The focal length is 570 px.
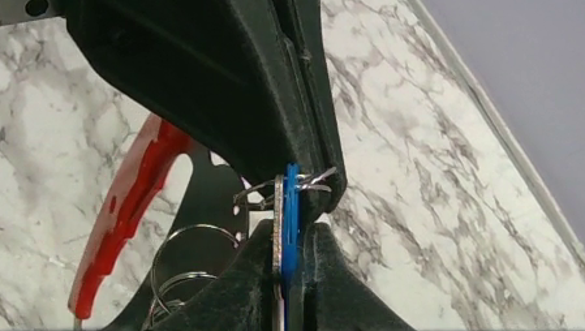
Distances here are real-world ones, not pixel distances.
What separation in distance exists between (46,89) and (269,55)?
0.485 meters

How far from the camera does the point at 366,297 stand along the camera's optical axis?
92 mm

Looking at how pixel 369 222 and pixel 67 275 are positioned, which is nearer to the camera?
pixel 67 275

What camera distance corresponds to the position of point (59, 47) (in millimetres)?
579

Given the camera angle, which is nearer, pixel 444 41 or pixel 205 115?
pixel 205 115

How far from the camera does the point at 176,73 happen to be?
5.99 inches

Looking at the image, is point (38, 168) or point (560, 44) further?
point (560, 44)

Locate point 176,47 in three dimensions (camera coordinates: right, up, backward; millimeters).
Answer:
(-29, 30, -144)

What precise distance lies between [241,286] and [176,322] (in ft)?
0.056

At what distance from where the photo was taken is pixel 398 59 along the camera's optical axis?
0.791m

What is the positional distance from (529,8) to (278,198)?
74.5 cm

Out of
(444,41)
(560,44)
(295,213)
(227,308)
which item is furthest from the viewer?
(444,41)

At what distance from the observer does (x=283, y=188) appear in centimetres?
12.3

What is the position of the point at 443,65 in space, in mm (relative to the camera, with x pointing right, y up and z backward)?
(224, 147, -823)

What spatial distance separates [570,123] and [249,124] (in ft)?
2.323

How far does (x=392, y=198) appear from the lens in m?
0.649

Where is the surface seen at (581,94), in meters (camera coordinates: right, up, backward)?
(0.377, 0.092, -0.714)

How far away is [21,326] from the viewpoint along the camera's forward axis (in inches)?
17.20

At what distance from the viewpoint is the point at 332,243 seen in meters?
0.125

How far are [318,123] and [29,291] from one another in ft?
1.302

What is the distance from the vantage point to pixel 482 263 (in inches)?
25.68

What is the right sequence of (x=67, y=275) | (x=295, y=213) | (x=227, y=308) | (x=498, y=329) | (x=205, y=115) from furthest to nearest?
(x=498, y=329) > (x=67, y=275) > (x=205, y=115) > (x=295, y=213) > (x=227, y=308)

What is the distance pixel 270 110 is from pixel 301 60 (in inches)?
0.54
